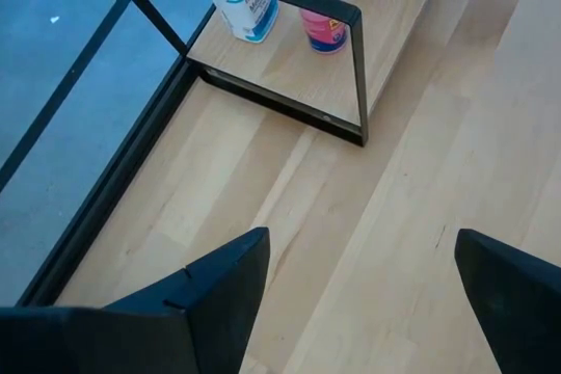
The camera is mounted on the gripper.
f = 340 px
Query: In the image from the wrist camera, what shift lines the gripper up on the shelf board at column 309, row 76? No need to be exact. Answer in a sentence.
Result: Move 3 centimeters to the left and 5 centimeters up to align with the shelf board.
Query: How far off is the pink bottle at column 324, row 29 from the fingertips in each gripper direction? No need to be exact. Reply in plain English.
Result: Approximately 2 centimeters to the left, 9 centimeters up and 21 centimeters forward.
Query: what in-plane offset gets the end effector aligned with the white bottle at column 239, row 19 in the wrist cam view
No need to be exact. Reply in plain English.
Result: 9 centimeters to the left and 10 centimeters up in the gripper's own frame.
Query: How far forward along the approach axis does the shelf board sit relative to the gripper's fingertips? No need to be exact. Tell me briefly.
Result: Close to 24 centimeters.
